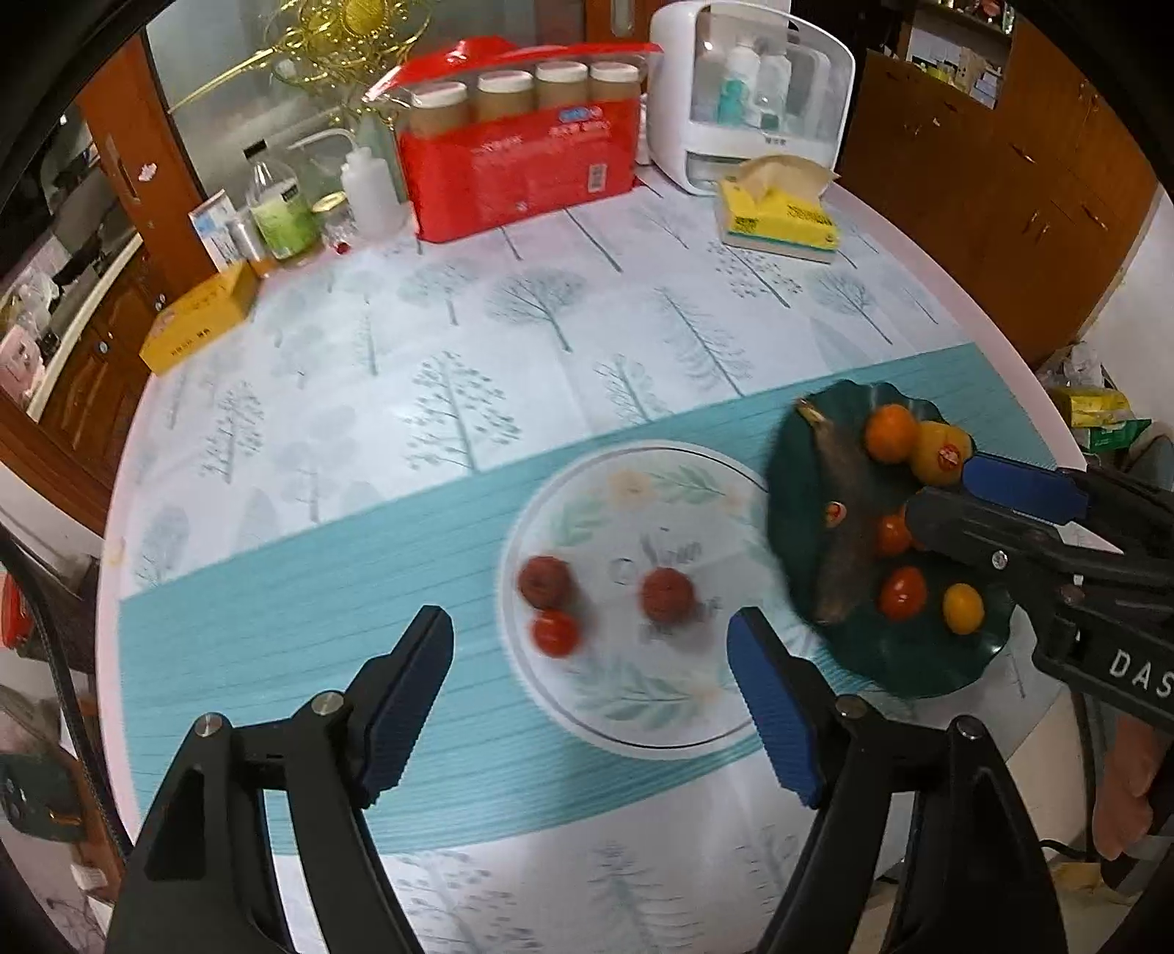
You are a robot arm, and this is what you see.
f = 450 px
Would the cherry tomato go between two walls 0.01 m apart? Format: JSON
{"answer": false}
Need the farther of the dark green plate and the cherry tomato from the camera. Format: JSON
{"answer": "dark green plate"}
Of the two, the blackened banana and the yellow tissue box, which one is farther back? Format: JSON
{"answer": "yellow tissue box"}
